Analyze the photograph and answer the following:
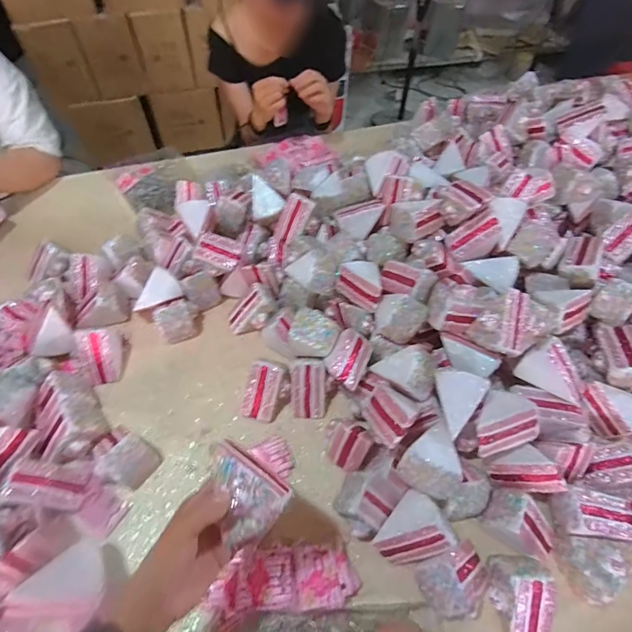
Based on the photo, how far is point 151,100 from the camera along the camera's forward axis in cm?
204.8

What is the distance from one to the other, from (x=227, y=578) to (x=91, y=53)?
2.289m

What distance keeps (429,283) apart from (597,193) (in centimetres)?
46.8

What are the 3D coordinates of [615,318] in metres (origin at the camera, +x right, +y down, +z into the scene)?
(0.487, 0.004, 0.638)

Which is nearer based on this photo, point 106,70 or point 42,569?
point 42,569

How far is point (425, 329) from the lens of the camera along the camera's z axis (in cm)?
65.2

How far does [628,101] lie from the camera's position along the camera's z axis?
0.959m

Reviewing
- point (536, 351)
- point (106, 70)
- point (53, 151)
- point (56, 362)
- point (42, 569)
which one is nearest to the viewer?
point (42, 569)

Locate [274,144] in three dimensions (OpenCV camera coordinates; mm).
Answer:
(-115, -472, 1082)

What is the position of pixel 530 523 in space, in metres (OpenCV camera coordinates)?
(0.265, 0.257, 0.484)

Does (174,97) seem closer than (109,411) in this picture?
No

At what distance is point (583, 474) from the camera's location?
0.533 meters

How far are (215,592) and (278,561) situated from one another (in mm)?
80

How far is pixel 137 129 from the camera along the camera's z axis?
2056 mm

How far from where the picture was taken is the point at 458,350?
1.952 ft

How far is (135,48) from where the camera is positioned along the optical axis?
193.5 centimetres

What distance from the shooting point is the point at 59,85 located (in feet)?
6.071

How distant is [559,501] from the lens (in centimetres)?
49.9

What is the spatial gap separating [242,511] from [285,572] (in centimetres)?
19.5

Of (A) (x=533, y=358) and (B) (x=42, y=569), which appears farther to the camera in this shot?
(A) (x=533, y=358)

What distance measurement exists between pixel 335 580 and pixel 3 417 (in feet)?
1.590

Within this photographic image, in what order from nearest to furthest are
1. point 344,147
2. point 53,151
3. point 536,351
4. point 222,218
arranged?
point 536,351 < point 222,218 < point 53,151 < point 344,147

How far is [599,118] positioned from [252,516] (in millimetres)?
1069
